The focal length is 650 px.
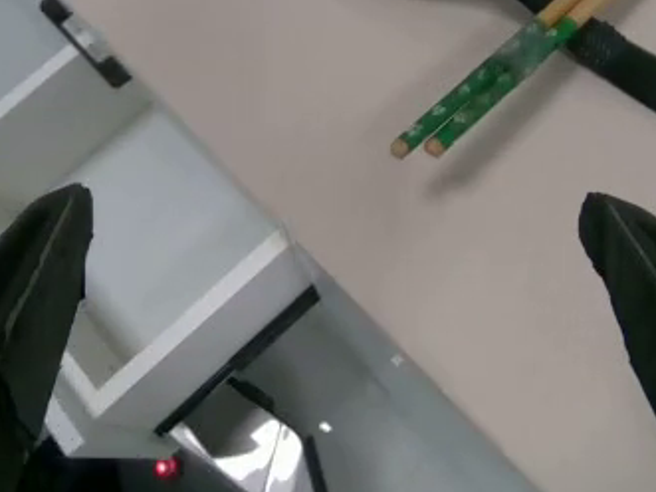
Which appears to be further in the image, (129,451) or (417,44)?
(129,451)

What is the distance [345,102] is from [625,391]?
0.16m

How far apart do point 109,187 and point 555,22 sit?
59.4 centimetres

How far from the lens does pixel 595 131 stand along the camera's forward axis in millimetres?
278

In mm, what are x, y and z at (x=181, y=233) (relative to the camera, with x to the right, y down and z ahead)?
(-166, -16, 720)

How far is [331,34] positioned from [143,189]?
49.2 cm

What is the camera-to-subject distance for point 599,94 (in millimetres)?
284

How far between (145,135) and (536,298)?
608mm

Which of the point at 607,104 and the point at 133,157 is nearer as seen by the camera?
the point at 607,104

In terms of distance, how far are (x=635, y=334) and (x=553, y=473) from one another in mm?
143

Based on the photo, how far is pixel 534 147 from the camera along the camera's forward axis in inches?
10.90

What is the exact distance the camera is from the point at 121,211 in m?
0.74

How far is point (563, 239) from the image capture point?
0.865ft

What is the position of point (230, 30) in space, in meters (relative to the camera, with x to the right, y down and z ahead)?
(-0.047, -0.103, 0.304)

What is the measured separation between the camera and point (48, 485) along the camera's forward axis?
2.814ft

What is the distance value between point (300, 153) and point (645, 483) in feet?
0.59

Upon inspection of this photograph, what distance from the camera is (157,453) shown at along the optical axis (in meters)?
0.70

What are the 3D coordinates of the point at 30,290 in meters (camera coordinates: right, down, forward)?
(-0.044, 0.006, 0.093)

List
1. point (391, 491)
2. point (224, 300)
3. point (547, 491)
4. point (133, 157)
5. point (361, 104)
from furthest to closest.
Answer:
point (391, 491) > point (133, 157) > point (224, 300) > point (361, 104) > point (547, 491)

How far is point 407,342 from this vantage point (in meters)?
0.25

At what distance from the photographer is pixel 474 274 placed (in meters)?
0.26

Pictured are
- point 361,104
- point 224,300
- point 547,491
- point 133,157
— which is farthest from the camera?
point 133,157

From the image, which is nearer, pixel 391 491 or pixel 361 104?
pixel 361 104
